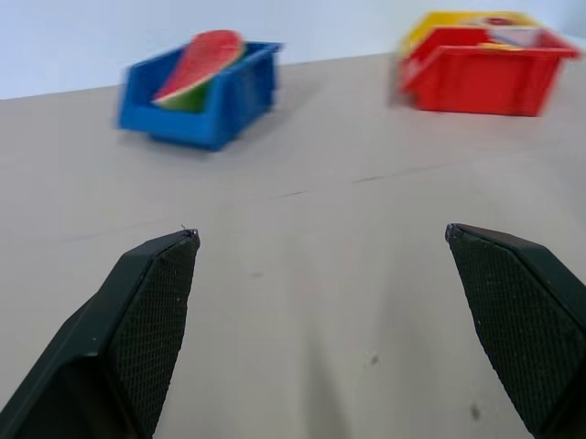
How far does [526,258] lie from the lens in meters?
0.071

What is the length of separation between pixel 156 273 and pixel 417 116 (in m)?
0.411

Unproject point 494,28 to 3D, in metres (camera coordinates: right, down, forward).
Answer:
(0.246, -0.235, 0.435)

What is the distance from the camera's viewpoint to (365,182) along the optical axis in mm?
305

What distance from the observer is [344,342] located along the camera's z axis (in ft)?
0.609

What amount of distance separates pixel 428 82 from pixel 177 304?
40.1 centimetres

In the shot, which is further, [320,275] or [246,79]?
[246,79]

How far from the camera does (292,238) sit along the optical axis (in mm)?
248

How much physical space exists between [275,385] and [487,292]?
11.8cm

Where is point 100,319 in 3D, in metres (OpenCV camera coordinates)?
(-0.032, 0.017, 0.060)

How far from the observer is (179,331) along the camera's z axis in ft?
0.277

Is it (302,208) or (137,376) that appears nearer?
(137,376)

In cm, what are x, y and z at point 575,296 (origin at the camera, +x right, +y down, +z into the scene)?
(4.9, 1.3, 6.1)

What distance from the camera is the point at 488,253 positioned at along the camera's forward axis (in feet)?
0.270

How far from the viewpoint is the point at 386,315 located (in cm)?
19.5

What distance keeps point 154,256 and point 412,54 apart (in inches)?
18.91

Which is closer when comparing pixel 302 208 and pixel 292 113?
pixel 302 208

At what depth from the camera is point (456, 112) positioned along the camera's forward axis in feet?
1.391

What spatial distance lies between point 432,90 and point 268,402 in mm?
373

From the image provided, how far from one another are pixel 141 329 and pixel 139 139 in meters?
0.370

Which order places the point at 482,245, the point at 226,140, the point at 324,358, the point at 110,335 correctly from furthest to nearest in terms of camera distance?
1. the point at 226,140
2. the point at 324,358
3. the point at 482,245
4. the point at 110,335

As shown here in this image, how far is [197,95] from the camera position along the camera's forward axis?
354mm

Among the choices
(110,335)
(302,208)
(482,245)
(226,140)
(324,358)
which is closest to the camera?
(110,335)
